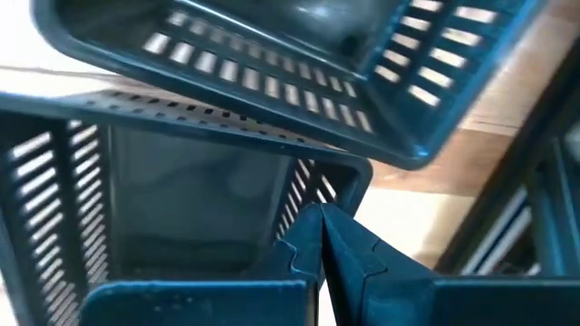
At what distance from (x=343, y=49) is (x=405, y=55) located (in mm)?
25

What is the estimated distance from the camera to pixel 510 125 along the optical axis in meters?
0.159

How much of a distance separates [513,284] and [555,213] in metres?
0.153

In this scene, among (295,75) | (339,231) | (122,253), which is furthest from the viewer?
(122,253)

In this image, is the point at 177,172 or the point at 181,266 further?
the point at 181,266

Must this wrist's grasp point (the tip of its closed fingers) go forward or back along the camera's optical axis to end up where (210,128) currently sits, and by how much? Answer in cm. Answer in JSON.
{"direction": "back", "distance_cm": 1.9}

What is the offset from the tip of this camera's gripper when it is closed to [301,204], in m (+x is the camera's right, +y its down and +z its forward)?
(-0.008, 0.002, 0.032)

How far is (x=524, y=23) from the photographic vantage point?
8.0 centimetres

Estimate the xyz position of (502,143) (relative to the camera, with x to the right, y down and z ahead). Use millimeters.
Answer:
(117, -11, 164)

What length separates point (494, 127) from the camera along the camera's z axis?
0.518 feet

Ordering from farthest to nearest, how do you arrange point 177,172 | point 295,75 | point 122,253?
point 122,253, point 177,172, point 295,75

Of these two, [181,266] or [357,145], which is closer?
[357,145]

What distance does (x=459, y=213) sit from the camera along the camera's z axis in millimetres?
189

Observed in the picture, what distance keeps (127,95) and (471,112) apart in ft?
0.531

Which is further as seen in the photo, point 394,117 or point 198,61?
point 394,117

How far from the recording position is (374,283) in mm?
55

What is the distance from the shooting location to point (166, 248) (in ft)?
0.568

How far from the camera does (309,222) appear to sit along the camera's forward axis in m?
0.085

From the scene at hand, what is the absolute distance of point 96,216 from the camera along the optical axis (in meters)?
0.146

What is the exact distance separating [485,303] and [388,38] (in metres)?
0.111

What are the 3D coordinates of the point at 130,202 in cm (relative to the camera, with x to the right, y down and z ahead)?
(-8.7, 2.1, 15.4)

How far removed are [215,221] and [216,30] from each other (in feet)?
0.340

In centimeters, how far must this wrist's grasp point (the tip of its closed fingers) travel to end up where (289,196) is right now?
4.5

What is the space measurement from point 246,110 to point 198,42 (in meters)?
0.032

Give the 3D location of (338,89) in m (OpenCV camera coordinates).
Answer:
(0.016, -0.028, 0.112)

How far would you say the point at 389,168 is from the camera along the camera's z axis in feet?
0.535

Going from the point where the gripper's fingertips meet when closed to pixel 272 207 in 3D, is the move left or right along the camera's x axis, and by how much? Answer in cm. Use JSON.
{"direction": "left", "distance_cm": 2.4}
